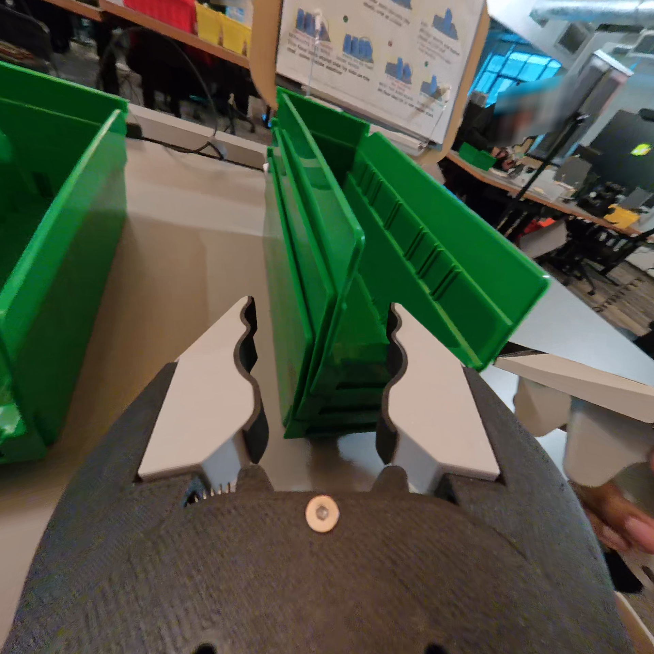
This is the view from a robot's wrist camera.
<question>I'm trying to figure out if the surface at (157, 368) or the separate green bin near (63, 230) is closer to the camera. Which?</question>
<answer>separate green bin near (63, 230)</answer>
<question>I'm trying to figure out if the table near (184, 240) or the nested green bins near (318, 247) is closer to the camera. Which?</question>
<answer>nested green bins</answer>
<question>I'm trying to figure out if the surface at (145, 193) or the surface at (37, 468) is closer to the camera. Which?</question>
<answer>surface at (37, 468)</answer>
